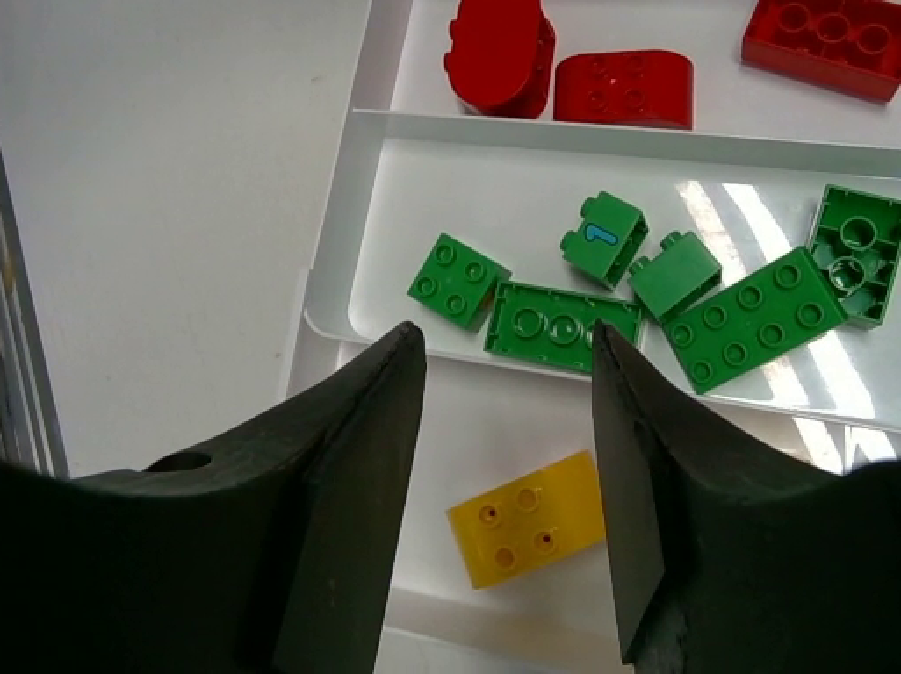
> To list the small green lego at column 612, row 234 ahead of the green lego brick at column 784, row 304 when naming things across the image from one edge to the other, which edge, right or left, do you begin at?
left
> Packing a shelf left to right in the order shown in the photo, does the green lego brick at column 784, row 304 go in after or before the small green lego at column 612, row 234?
after
